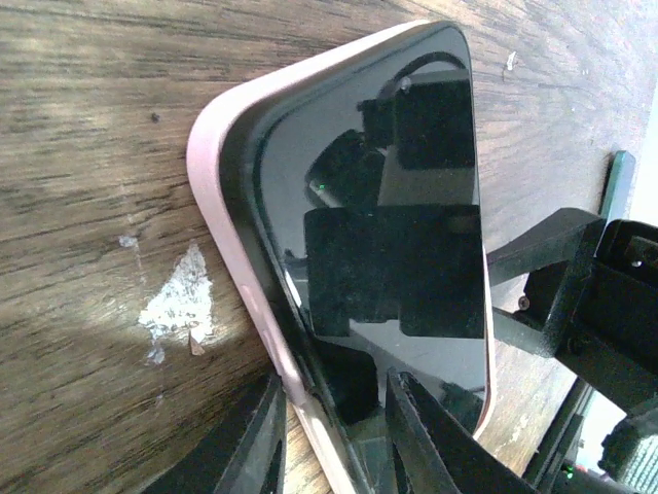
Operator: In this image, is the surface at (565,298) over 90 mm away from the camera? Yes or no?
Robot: Yes.
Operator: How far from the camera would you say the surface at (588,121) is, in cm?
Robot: Roughly 27.6 cm.
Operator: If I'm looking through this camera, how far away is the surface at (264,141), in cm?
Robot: Roughly 6.6 cm.
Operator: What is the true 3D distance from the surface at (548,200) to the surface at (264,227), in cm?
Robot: Roughly 22.2 cm.
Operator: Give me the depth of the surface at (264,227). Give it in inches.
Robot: Roughly 2.8 in.
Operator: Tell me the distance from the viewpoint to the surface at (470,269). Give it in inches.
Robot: Roughly 4.7 in.
